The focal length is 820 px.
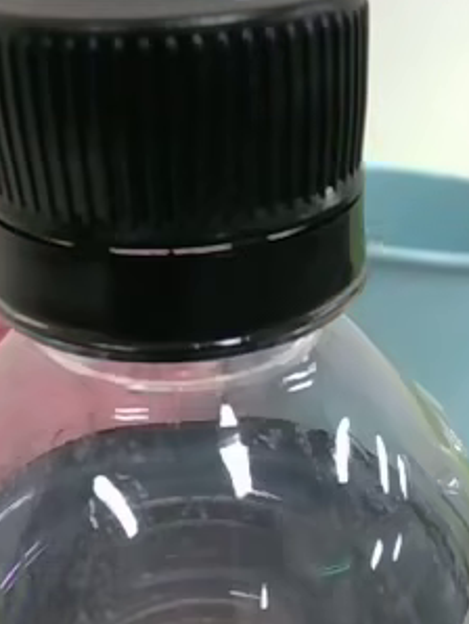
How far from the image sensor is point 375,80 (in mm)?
442

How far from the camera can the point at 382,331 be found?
27.3 cm

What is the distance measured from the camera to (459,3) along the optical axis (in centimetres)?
44.6

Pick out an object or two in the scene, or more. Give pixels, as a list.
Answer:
- black cap (162, 124)

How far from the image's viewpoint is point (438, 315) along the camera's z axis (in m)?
0.27

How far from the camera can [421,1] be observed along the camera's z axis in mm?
436
